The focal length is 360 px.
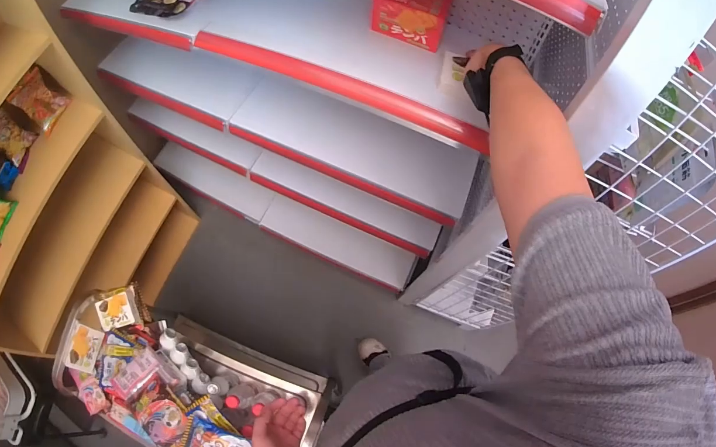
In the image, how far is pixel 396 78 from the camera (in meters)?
0.618

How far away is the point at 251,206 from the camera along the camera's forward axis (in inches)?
61.48

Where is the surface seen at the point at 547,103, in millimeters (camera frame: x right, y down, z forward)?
(199, -118, 321)

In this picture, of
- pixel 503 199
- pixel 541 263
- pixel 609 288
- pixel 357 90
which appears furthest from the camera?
pixel 357 90

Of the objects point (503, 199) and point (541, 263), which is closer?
point (541, 263)

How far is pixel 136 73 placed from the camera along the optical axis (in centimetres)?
100.0

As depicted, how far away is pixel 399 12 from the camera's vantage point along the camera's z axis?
0.605 meters

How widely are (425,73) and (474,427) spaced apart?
0.583 meters

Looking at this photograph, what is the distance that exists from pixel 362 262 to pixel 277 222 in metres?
0.410

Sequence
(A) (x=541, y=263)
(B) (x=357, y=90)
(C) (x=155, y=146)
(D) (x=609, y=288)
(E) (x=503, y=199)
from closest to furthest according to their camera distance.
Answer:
(D) (x=609, y=288) → (A) (x=541, y=263) → (E) (x=503, y=199) → (B) (x=357, y=90) → (C) (x=155, y=146)

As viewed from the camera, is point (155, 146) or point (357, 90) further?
point (155, 146)

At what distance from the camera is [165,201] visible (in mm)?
1306

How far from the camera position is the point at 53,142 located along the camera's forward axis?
29.04 inches

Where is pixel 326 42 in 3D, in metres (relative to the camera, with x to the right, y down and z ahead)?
(-0.062, -0.361, 0.654)

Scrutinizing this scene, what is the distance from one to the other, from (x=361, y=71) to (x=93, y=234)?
99.7 cm

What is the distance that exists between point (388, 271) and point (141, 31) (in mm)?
1289

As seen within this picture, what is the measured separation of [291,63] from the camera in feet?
2.090

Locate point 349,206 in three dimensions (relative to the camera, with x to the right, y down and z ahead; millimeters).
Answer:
(-29, -56, 1191)

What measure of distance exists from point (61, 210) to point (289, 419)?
3.009ft

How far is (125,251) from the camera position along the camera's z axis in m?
1.192

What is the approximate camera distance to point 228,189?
5.061ft

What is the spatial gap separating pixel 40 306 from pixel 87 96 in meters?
0.712

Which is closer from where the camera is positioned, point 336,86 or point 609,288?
point 609,288
